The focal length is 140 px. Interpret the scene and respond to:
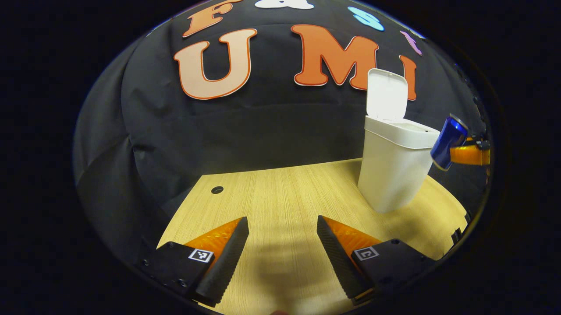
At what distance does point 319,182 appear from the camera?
0.464 m

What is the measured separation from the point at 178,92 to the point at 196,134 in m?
0.186

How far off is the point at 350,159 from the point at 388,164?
0.334 m

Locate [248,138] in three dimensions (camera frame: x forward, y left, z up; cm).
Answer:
(46.0, 10.6, 8.4)

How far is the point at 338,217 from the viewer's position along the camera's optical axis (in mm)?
314

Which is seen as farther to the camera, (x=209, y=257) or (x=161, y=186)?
(x=161, y=186)

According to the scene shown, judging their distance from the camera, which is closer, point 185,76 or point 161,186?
point 185,76

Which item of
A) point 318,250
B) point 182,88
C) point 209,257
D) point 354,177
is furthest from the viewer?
point 354,177

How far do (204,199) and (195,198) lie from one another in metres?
0.040

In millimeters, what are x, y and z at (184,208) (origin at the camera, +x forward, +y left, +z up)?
(355, 311, -182)

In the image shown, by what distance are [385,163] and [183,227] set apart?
0.569 meters

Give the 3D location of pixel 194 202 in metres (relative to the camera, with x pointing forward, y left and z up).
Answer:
(0.388, 0.286, -0.164)

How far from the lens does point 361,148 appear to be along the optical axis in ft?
1.852

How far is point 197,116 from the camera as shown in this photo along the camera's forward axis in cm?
38.4

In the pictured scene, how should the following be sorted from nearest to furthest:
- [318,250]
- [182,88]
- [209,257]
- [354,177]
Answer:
[209,257] → [318,250] → [182,88] → [354,177]

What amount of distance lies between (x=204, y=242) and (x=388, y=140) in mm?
374

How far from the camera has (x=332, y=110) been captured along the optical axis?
0.443m

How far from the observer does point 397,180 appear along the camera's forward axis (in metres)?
0.246

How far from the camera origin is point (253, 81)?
35.7 centimetres

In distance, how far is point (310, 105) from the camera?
1.389 ft

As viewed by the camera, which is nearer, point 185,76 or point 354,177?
point 185,76

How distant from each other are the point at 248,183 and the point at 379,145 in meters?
0.430

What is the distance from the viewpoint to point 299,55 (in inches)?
12.60
